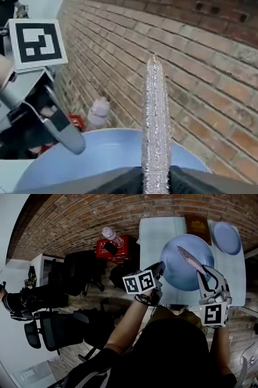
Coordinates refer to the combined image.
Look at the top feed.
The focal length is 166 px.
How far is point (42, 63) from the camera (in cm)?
16.4
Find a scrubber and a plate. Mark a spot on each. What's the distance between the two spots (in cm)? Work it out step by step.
Scrubber: pixel (154, 127), depth ≈ 11.4 cm
Plate: pixel (100, 159), depth ≈ 23.4 cm
Offset across the image ≈ 11.7 cm
Depth offset = 23.4 - 11.4 = 12.0 cm
Total distance = √(offset across the image² + depth offset²) = √(11.7² + 12.0²) = 16.8 cm
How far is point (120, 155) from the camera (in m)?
0.25
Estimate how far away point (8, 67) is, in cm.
14.9
